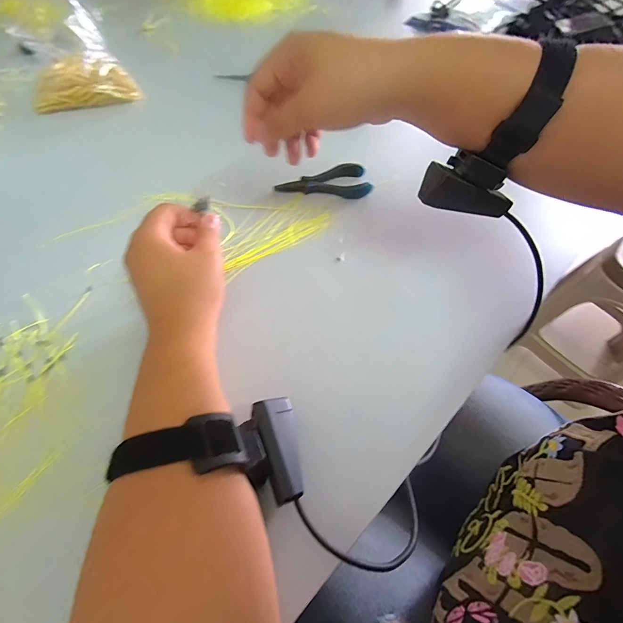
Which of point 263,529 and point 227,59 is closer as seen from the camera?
point 263,529

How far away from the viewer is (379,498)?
325mm

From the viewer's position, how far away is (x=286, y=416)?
0.838 ft

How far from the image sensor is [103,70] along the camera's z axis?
0.494m

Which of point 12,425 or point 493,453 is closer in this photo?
point 12,425

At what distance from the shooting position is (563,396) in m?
0.492

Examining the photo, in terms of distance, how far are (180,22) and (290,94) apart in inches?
22.75

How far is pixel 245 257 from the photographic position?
362 mm

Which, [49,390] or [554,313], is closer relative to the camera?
[49,390]

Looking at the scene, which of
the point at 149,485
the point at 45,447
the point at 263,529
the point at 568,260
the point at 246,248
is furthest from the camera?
the point at 568,260

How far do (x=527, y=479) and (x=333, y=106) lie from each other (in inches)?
12.50

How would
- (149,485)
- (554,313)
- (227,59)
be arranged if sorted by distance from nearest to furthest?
(149,485) < (227,59) < (554,313)

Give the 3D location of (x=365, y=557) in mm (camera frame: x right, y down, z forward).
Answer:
(60, 274, 376)

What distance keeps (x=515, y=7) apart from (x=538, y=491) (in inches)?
43.62

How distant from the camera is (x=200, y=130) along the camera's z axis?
2.444ft

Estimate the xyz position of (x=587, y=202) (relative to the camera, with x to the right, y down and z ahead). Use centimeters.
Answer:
(22.0, -8.7, 26.8)

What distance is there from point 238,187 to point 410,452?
69.5 cm

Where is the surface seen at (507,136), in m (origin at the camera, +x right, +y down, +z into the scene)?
(0.136, -0.121, 0.233)

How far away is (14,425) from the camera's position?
260 mm

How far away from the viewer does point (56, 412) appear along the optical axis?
0.885 ft

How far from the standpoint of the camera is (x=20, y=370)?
283mm

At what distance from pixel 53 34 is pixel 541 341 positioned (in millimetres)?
1378

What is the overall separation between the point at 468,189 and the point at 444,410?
0.255 metres
